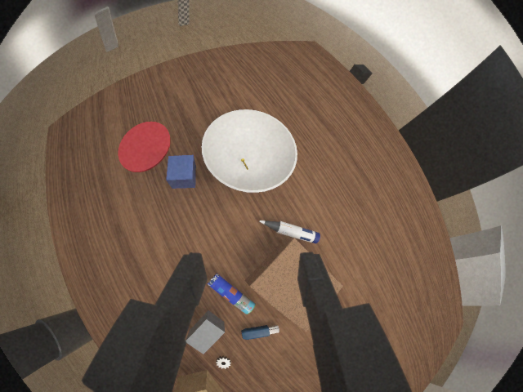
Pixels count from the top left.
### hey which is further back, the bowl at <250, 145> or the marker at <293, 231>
the bowl

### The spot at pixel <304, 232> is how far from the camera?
roughly 271 millimetres

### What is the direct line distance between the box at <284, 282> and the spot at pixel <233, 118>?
roughly 258 millimetres

